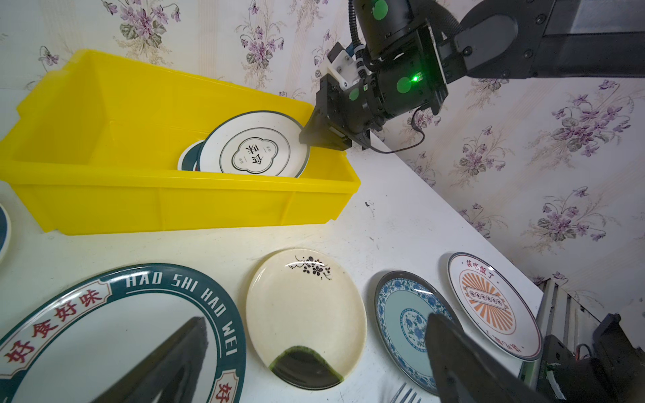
[request] I need to know: is the white plate near (254, 146) nearer the camera than point (585, 225) is? Write 1 for yes and 0 for no.
[reply] 1
[request] I need to know: is point (447, 337) nearer the camera than point (103, 143) is? Write 1 for yes and 0 for no.
[reply] 1
[request] I need to know: is point (526, 346) nearer the camera than point (271, 246) is? Write 1 for yes and 0 for no.
[reply] 0
